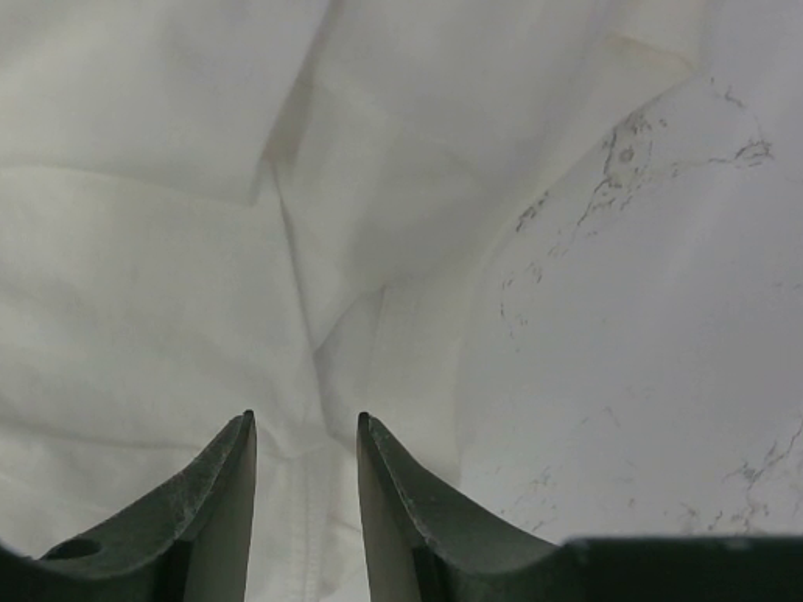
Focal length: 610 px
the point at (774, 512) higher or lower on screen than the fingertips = Lower
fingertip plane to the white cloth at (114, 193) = 6.1 centimeters
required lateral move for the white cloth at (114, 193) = Left
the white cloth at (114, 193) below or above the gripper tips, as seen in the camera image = Above
